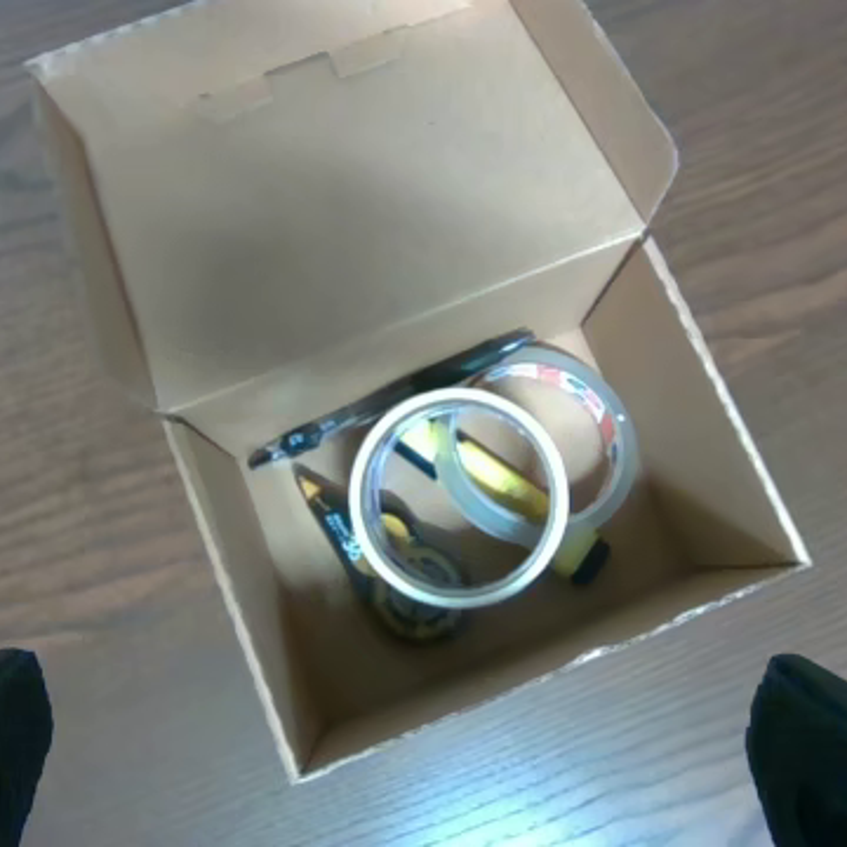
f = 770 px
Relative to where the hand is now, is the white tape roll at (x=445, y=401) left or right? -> right
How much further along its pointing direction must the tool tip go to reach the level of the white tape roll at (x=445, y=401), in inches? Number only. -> 8.7
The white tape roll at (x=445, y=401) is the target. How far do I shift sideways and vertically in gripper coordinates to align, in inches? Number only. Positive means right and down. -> (0.9, 2.4)
